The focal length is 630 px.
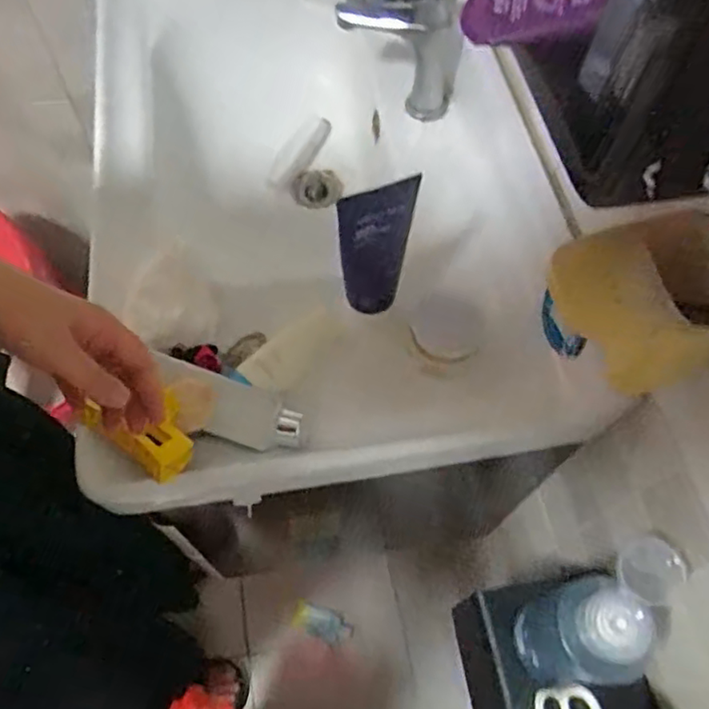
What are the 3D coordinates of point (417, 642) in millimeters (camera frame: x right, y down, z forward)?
(113, 525, 1161)

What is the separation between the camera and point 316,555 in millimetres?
1220

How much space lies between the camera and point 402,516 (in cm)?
116.4

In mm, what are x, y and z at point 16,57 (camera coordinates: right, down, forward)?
(-548, -481, 995)

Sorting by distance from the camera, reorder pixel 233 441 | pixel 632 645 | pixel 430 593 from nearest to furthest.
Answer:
1. pixel 632 645
2. pixel 233 441
3. pixel 430 593

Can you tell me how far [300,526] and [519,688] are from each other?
2.283 ft

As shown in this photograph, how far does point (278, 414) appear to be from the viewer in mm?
562

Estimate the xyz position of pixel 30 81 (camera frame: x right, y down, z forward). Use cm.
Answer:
(-53.9, -45.4, 102.4)

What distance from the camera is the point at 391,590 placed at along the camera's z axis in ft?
3.893

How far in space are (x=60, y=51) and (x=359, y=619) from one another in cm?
112.7

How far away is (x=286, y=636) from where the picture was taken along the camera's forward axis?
1213 mm

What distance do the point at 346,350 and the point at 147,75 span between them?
512mm

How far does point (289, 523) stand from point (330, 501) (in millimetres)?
96

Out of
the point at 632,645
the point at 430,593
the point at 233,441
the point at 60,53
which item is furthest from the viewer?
the point at 430,593

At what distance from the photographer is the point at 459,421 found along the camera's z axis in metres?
0.571

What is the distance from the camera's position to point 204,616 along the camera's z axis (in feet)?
3.989

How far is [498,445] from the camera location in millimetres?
560

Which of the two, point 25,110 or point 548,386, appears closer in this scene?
point 548,386

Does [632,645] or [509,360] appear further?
[509,360]

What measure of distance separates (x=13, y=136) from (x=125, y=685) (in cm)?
98.5

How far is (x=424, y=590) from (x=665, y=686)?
624mm

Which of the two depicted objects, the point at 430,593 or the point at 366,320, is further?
the point at 430,593

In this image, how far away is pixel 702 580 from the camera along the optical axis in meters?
0.492
